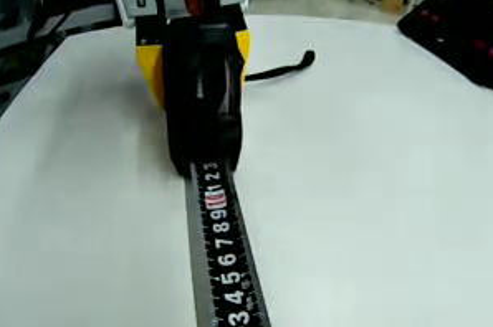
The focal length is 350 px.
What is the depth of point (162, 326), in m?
0.143
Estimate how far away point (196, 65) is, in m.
0.182
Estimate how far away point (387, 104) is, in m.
0.304
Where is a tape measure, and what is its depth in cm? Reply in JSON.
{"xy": [229, 296], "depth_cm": 14.0}
